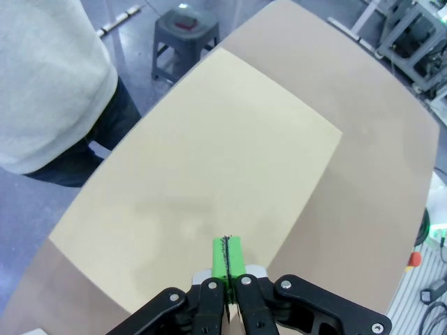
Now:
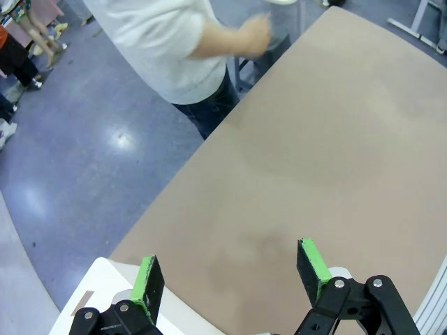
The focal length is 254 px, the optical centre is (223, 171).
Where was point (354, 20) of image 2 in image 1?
[304, 17]
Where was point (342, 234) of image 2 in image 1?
hidden
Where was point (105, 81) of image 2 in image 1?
hidden
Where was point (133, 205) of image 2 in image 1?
[37, 206]
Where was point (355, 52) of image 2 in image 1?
[301, 57]
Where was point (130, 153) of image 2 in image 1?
hidden
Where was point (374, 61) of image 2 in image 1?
[323, 70]
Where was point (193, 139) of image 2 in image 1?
hidden
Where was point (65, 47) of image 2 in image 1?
out of view
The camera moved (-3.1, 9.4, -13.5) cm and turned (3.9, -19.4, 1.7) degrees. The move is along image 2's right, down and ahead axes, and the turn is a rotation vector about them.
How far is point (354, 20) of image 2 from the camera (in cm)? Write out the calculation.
Match in image 1: (304, 17)
Lens distortion: too large to triangulate
Depth: about 61.8 cm
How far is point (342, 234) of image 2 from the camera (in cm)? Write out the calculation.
Match in image 1: hidden, so can't triangulate
Depth: about 44.3 cm
